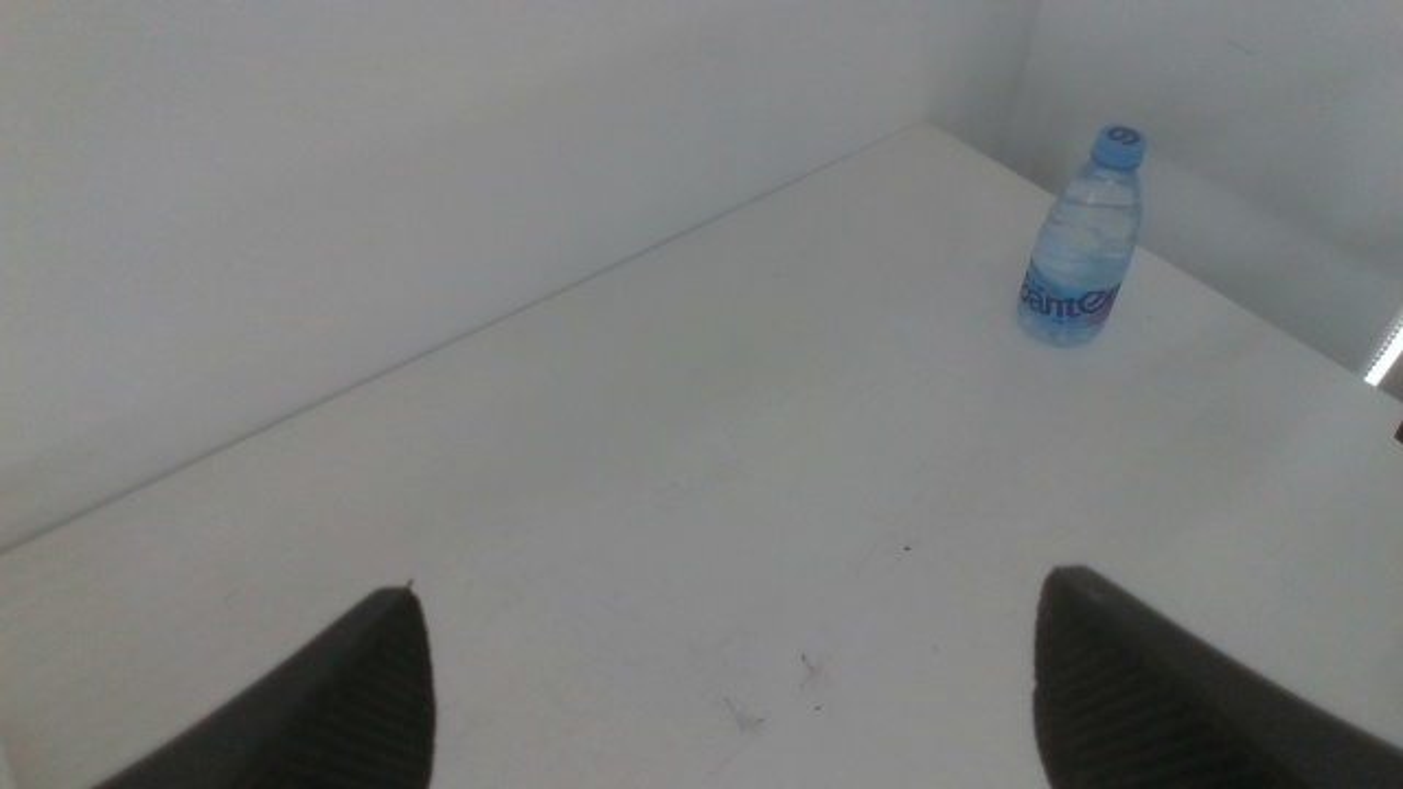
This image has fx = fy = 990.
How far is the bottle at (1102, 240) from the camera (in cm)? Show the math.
True span ≈ 6.4 cm
Endpoints: (1047, 219), (1133, 252)
Apparent span = √((1133 − 1047)² + (252 − 219)²) = 92 px
Distance = focal length × true span / apparent span = 990 × 6.4 / 92 = 68.9 cm
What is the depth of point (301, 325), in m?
0.663
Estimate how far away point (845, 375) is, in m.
0.726
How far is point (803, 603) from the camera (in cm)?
59.8
